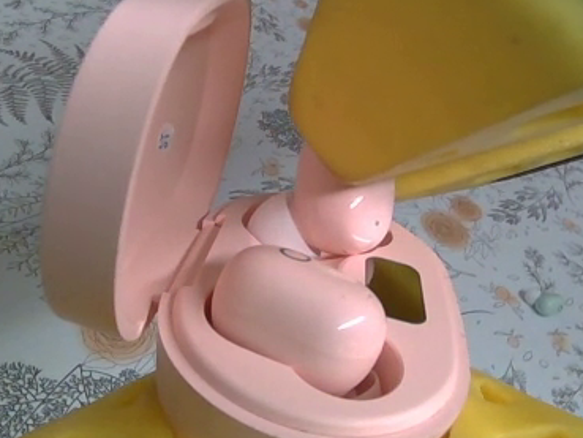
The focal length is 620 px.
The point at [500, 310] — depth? 430 mm.
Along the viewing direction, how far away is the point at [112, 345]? 323 mm.
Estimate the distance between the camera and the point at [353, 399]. 76 mm.
